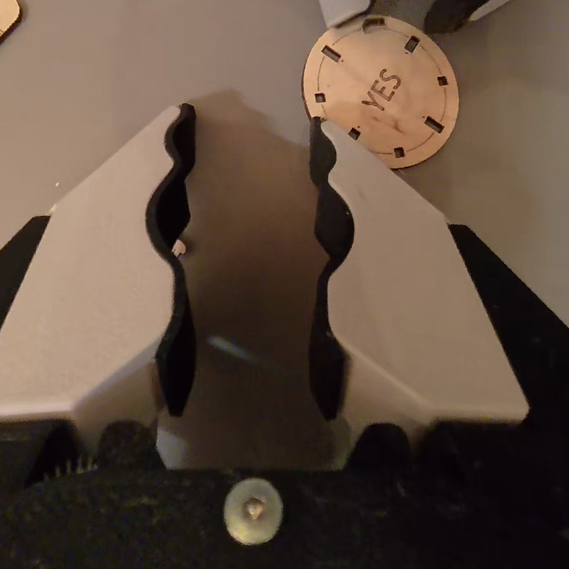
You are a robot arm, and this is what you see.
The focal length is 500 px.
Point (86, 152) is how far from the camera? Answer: 13.8 cm.
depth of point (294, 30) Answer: 15.0 cm.
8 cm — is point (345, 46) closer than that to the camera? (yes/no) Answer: No.
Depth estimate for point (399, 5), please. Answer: 15.8 cm.
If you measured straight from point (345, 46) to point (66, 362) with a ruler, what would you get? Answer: 13.0 cm.
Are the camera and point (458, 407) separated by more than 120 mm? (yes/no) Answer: No.
